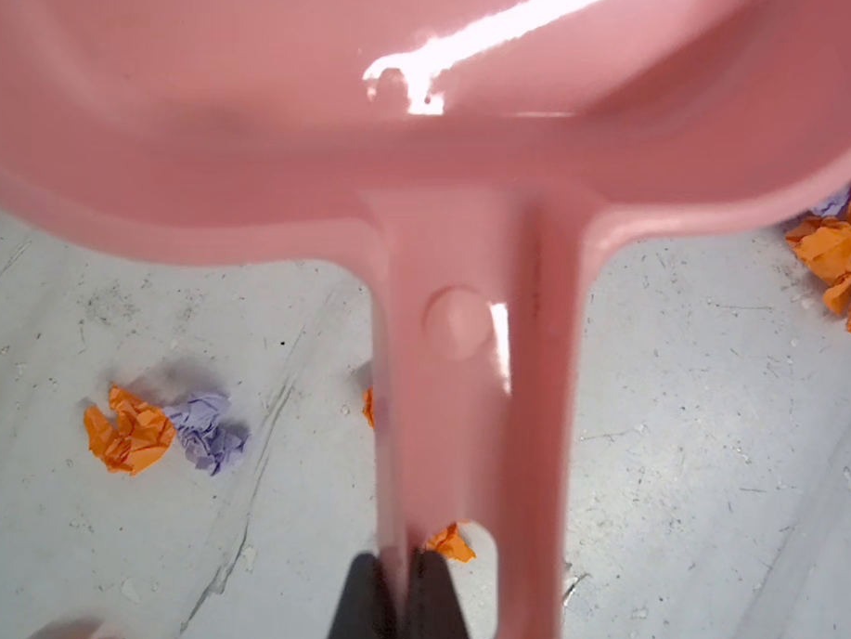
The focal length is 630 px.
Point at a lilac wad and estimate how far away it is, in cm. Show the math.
Position in the image: (210, 442)
Edges: (191, 395), (225, 462)
Apparent size = √((225 − 191)² + (462 − 395)²) = 75 px
Real size ≈ 3.2 cm
Distance = focal length × real size ÷ apparent size = 630 × 3.2 ÷ 75 = 26.9 cm
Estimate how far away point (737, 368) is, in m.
0.299
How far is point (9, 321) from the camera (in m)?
0.288
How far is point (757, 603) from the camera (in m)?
0.297
